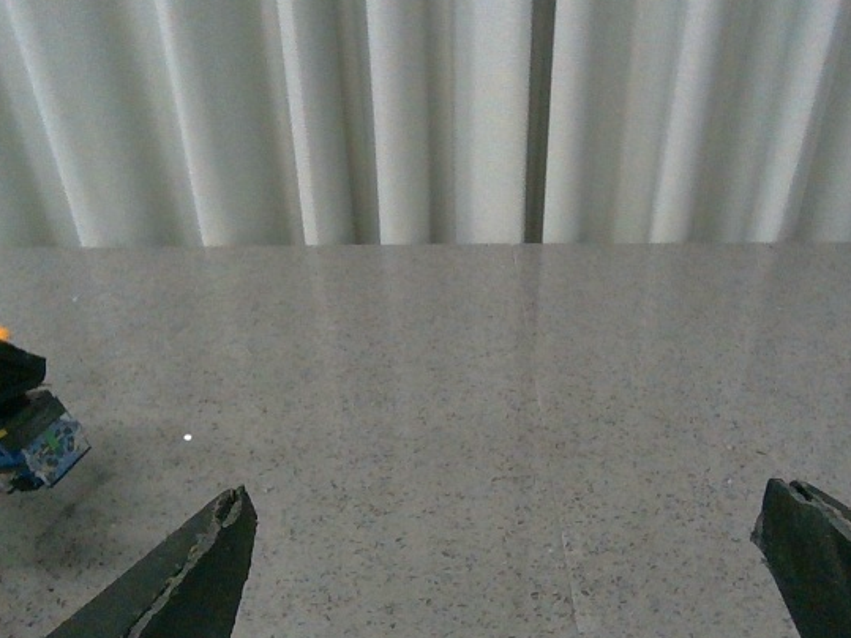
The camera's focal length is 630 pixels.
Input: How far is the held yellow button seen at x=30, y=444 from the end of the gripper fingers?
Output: 295 millimeters
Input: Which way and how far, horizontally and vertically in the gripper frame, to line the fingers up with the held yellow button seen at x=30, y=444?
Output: 209 millimeters to the left; 119 millimeters down
